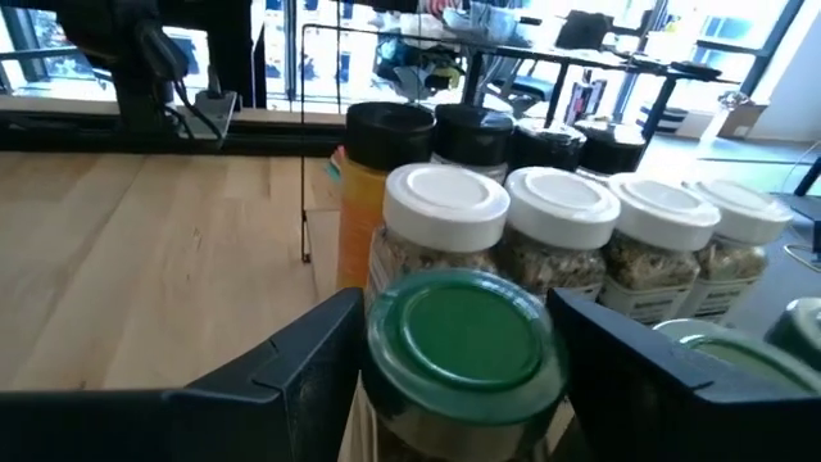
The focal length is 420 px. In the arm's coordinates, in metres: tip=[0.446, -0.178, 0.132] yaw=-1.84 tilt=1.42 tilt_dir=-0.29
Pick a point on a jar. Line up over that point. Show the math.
Jar: at (458, 353)
Spot straight below the gripper: (458, 304)
Error right in the image: about -0.004 m
Error up in the image: about -0.025 m
Image right, in the arm's axes = (cos(yaw), sin(yaw)) = (cos(-1.84), sin(-1.84)) = (-0.266, -0.964)
Image up, in the arm's axes = (-sin(yaw), cos(yaw)) = (0.964, -0.266)
Move = error right * image right + error up * image up = -0.004 * (-0.266, -0.964) + (-0.025) * (0.964, -0.266) = (-0.023, 0.011) m
New position = tip + move = (0.446, -0.178) + (-0.023, 0.011) = (0.423, -0.167) m
Length of the move = sqrt((-0.023)^2 + 0.011^2) = 0.025 m
Lined up to begin with (within 0.02 m)? 0.025 >= 0.02, so no
